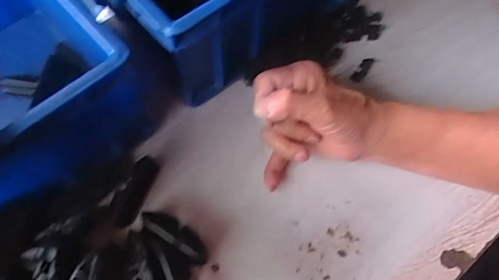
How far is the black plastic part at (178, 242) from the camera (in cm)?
32.5
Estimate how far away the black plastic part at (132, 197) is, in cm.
34.9
